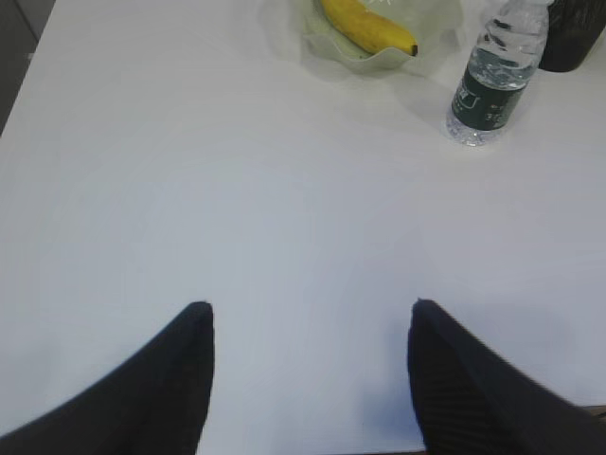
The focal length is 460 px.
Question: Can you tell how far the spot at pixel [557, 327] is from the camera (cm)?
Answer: 39.5

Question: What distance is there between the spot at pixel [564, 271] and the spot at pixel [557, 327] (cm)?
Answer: 5.6

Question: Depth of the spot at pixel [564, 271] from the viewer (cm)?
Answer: 42.3

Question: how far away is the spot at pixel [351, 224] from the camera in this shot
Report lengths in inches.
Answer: 17.4

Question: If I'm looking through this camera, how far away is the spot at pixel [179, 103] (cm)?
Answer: 51.9

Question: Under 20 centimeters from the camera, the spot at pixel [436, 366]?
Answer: yes

